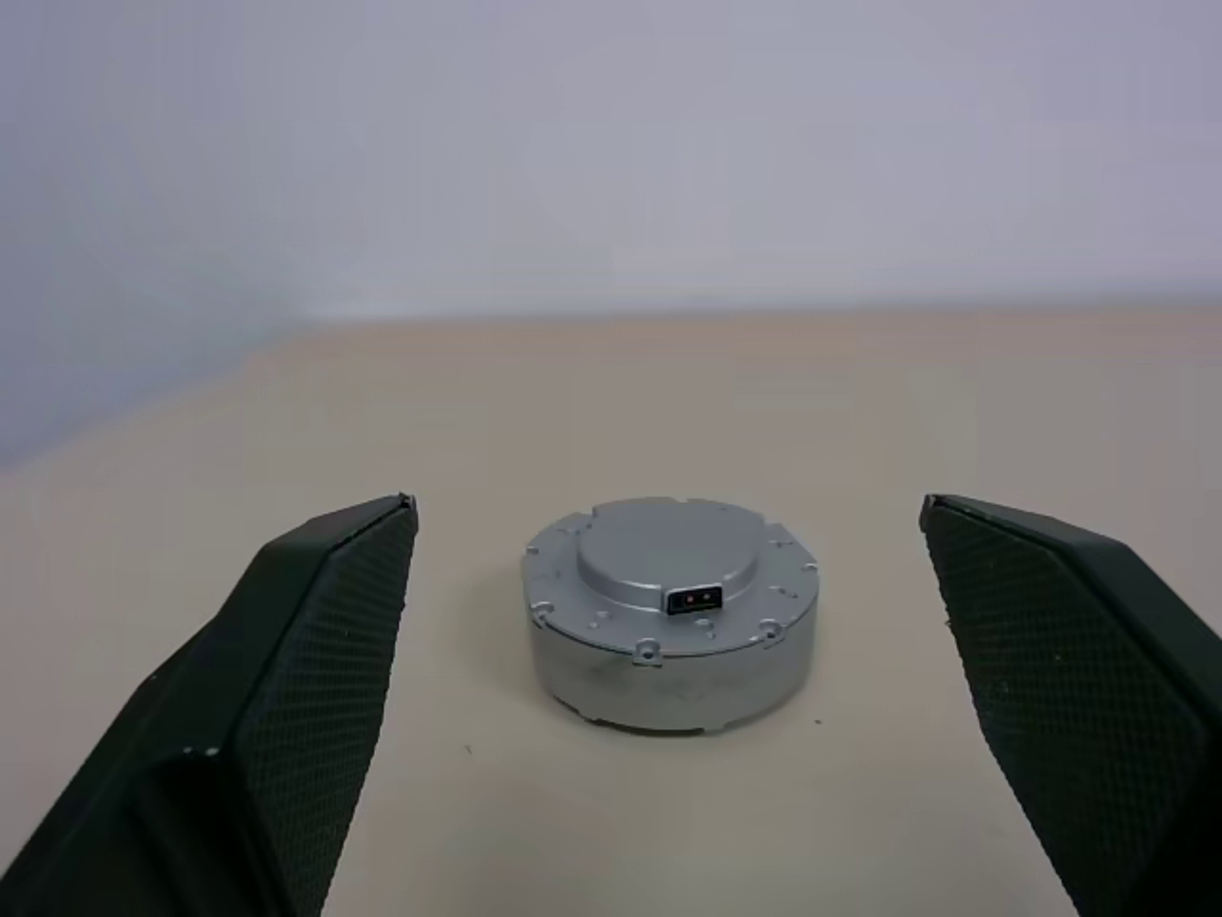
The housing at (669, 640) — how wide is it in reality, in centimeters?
Something like 8.0 cm.
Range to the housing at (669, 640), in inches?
Roughly 7.8 in.
